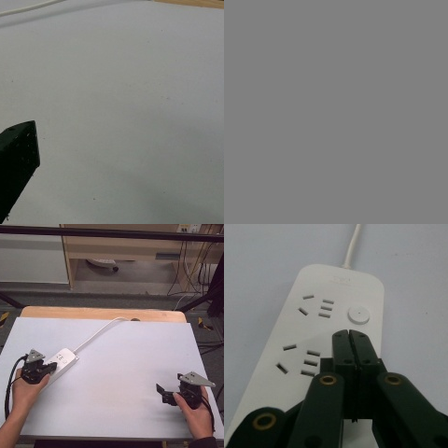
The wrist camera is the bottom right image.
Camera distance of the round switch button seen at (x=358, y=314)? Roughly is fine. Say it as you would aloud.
Fourteen centimetres.
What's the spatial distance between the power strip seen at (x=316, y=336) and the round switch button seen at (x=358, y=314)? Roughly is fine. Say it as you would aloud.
Three centimetres.
